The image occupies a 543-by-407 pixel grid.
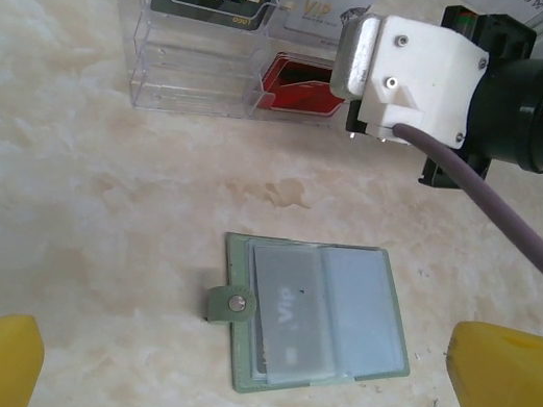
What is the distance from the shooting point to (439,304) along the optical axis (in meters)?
0.395

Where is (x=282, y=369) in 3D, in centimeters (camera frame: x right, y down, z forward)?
(0.7, 11.0, 27.8)

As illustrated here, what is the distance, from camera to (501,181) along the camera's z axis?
0.548 metres

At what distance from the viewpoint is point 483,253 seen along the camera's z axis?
1.523 feet

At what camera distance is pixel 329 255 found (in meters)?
0.333

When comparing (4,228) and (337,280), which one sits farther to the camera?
(337,280)

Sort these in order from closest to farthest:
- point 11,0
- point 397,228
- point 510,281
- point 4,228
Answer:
1. point 4,228
2. point 11,0
3. point 397,228
4. point 510,281

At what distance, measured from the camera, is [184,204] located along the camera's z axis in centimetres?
28.9

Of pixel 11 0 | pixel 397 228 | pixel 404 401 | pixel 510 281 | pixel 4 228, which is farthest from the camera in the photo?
pixel 510 281

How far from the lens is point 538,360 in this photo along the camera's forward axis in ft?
0.247

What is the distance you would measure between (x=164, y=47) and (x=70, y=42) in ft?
0.240

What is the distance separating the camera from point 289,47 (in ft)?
1.093

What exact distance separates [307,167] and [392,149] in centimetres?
12.7

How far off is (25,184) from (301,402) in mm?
228

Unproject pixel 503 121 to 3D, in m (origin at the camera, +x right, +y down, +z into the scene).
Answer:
(0.118, -0.042, 0.215)

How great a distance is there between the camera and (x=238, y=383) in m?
0.259

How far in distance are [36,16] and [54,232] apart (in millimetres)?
163

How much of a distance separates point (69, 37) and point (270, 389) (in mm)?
284

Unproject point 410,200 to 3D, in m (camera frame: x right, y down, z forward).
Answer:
(0.141, -0.003, 0.430)

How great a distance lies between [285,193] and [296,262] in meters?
0.061

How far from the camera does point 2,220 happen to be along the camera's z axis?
22.2 cm

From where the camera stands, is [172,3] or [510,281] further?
[510,281]
